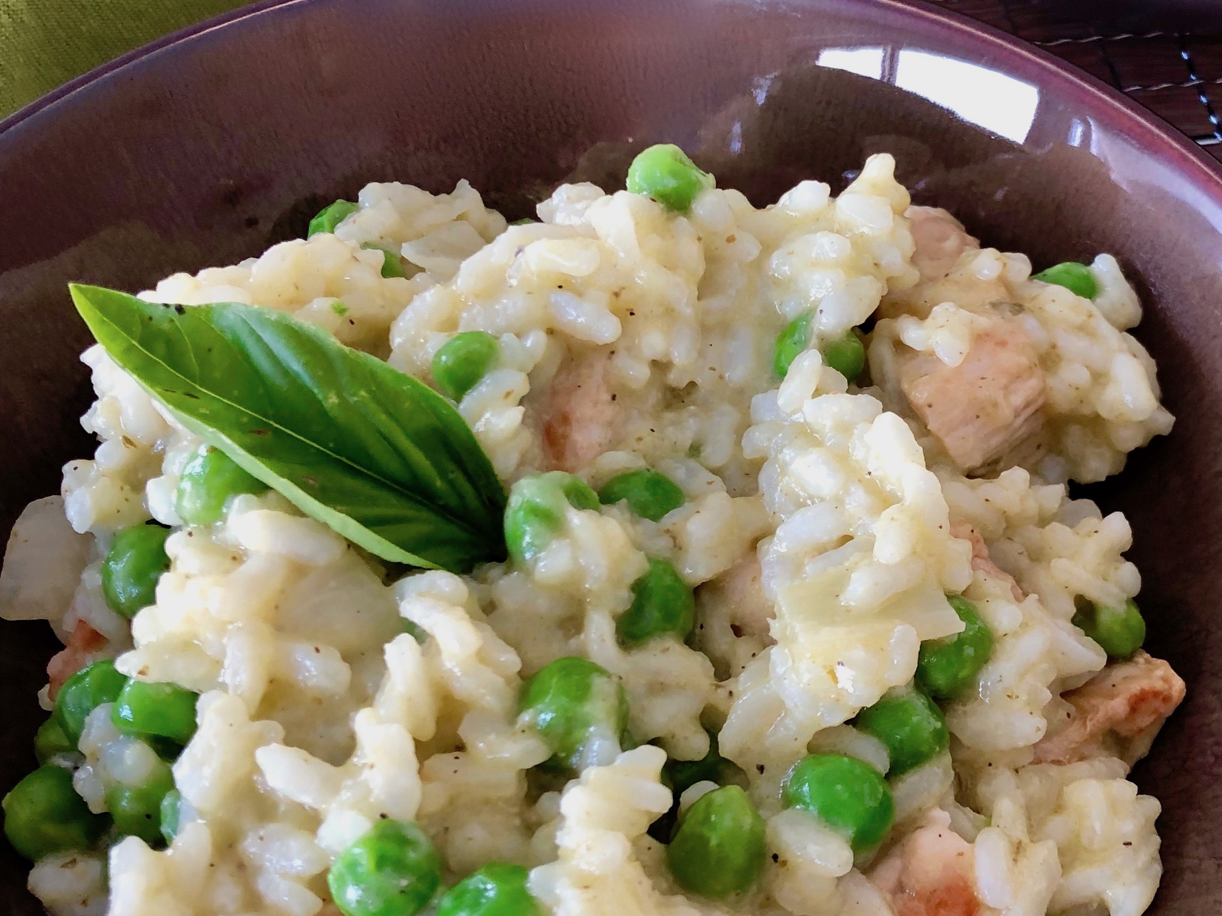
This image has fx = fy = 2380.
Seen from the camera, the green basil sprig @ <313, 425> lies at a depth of 11.7 in.
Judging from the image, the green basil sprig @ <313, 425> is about 2.5 in long.
